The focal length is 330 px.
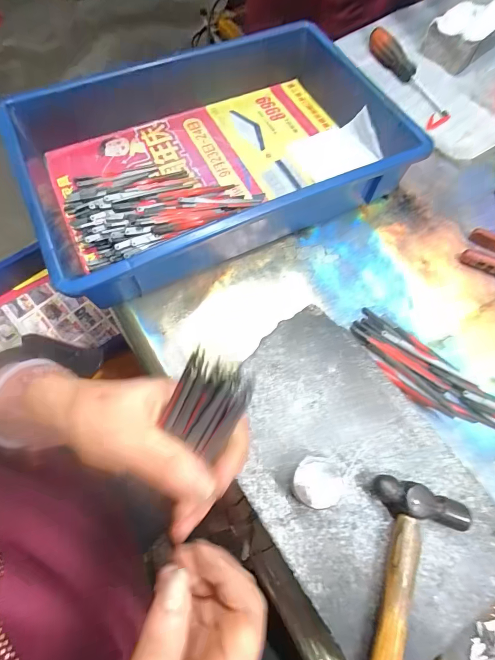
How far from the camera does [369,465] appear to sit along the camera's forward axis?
25.8 centimetres

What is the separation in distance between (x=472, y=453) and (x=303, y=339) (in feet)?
0.65

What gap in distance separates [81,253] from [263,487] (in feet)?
1.07

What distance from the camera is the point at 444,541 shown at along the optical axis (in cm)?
23.8

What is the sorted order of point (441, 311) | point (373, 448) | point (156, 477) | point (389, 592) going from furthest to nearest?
1. point (441, 311)
2. point (373, 448)
3. point (389, 592)
4. point (156, 477)

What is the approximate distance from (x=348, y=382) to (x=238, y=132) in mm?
395

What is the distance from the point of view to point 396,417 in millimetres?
272

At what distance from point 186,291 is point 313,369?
176 mm

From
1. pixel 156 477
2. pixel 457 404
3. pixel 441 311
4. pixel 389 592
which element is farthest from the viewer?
pixel 441 311

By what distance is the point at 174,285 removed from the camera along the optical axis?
38.3cm

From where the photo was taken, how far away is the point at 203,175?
1.466 ft

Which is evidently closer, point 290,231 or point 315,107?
point 290,231

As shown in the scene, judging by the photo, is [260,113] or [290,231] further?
[260,113]

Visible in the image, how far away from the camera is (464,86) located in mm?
542

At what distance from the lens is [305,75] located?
1.663ft

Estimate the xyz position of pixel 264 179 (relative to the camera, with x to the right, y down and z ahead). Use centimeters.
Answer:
(2.3, -20.0, 44.3)

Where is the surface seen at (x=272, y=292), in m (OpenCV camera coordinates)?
(0.028, -0.043, 0.385)

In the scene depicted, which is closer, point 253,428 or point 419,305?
point 253,428

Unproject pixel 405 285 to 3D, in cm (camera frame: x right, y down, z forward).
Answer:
(18.3, -5.1, 38.8)

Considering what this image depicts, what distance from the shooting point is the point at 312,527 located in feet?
0.79

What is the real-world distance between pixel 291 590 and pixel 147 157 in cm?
52.1

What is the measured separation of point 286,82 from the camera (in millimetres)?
515

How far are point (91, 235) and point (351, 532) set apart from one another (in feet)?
1.27
